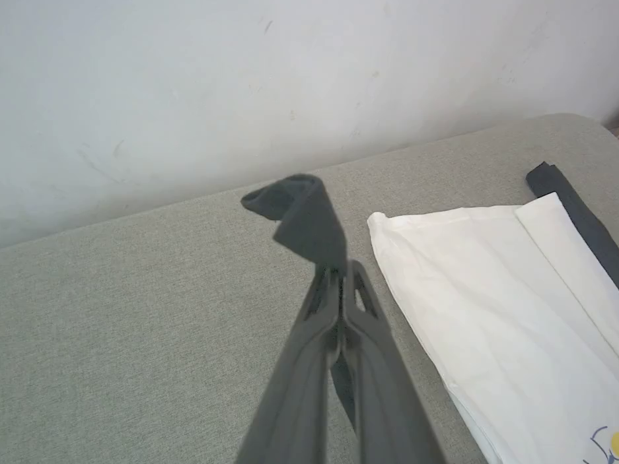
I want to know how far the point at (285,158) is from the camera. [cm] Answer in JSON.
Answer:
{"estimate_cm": 53.3}
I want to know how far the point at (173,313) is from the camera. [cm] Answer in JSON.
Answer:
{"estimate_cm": 32.1}
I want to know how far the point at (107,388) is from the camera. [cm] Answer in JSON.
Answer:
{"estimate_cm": 28.6}
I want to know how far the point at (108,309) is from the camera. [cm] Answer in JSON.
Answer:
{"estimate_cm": 32.2}
